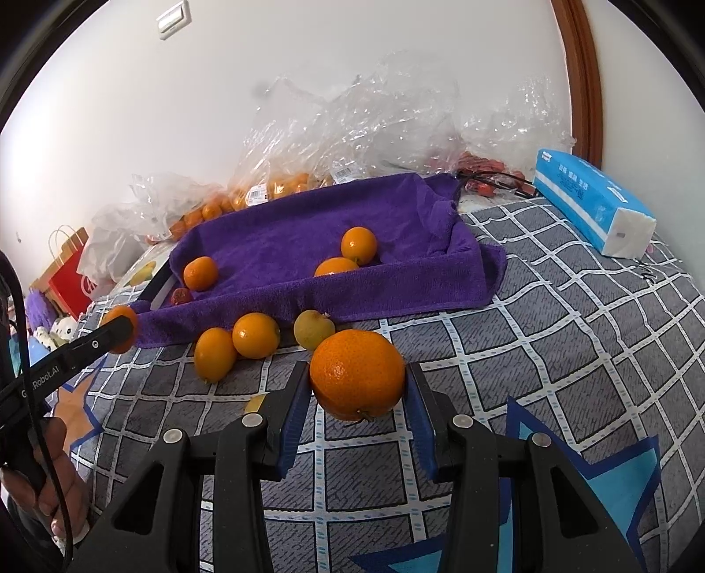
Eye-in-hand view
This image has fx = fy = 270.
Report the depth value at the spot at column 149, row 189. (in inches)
I'd say 12.5in.
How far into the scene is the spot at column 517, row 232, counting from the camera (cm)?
23.4cm, roughly.
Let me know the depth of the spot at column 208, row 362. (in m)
The spot at column 208, row 362 sits about 0.161m away.
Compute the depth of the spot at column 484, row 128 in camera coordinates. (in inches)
Approximately 14.1in.
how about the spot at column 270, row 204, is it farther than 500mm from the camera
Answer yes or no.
no
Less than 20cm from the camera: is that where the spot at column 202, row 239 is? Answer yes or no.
no
